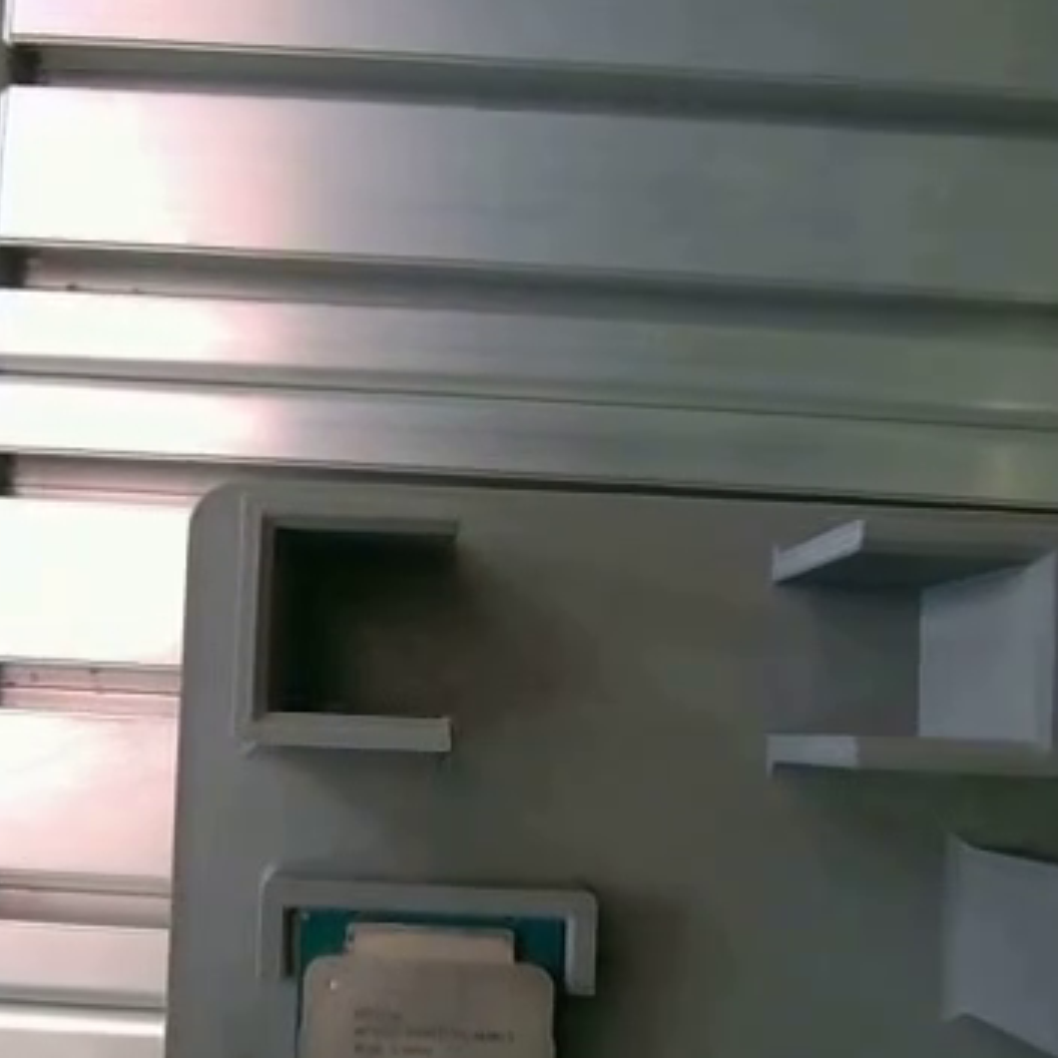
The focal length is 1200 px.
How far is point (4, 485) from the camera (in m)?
0.23
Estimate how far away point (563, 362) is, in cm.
22.7
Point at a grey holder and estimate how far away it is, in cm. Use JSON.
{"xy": [942, 665], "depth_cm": 21.0}
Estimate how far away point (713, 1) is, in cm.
22.7
